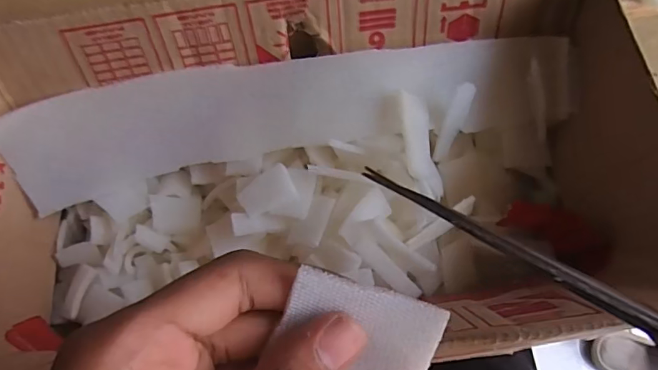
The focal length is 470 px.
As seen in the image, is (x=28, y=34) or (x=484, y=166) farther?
(x=484, y=166)

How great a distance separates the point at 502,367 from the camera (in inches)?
16.00

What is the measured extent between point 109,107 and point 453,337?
0.671 feet

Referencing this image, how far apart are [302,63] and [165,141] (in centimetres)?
8.6

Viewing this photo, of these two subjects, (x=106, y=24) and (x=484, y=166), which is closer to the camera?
(x=106, y=24)

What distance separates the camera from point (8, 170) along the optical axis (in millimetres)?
242

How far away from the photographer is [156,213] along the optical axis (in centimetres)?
26.3

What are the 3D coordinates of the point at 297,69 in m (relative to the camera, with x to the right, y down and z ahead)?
(-0.016, -0.059, 0.242)

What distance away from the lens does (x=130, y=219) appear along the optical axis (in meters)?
0.266

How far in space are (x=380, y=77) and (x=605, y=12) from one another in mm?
108

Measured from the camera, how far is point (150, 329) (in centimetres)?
12.1

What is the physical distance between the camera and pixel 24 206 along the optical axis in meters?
0.249

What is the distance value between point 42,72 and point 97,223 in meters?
0.083

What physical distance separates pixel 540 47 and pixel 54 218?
0.282 m

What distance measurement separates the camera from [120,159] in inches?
10.16

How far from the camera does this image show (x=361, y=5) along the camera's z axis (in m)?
0.238

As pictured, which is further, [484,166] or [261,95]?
[484,166]

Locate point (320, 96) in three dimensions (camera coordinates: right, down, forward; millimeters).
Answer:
(-4, -45, 243)

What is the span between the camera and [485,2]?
24.0 centimetres

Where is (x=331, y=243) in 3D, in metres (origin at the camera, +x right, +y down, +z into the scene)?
(0.001, 0.028, 0.226)

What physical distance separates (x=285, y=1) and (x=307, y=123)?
5.9cm
